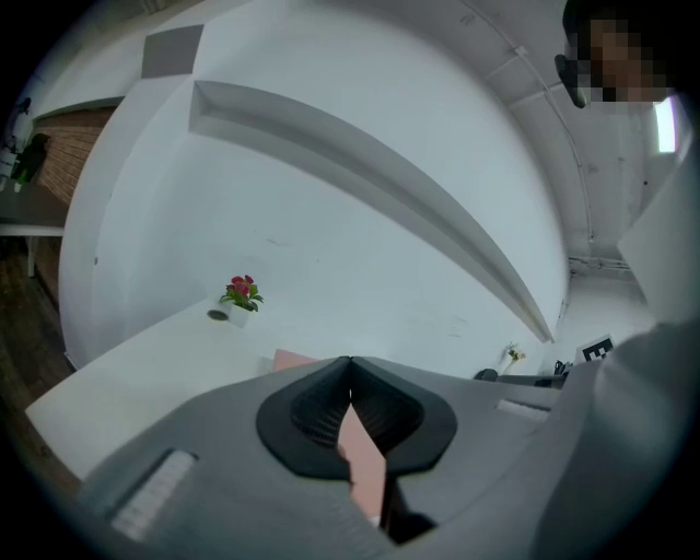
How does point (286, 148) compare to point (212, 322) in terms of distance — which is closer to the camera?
point (212, 322)

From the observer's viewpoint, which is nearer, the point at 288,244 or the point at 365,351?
the point at 288,244

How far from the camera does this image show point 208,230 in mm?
493

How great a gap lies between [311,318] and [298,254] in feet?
0.846

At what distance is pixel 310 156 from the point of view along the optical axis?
57.2 cm

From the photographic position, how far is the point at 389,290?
726mm

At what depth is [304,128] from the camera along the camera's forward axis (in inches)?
20.22

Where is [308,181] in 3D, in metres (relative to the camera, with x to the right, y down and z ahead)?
(-0.160, -0.380, 0.583)

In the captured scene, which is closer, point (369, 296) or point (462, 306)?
point (369, 296)

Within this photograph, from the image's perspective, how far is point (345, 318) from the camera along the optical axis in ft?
2.218

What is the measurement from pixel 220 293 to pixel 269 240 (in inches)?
11.00

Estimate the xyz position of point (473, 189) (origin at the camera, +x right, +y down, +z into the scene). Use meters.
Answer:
(0.588, -0.421, 0.625)

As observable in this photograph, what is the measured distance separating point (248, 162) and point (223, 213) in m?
0.226

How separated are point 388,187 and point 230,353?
2.750 ft

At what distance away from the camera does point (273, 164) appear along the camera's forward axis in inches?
21.14

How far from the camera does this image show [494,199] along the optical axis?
2.270ft

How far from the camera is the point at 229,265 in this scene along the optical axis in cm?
53.0

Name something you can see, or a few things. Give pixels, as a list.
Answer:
- folder (361,458)
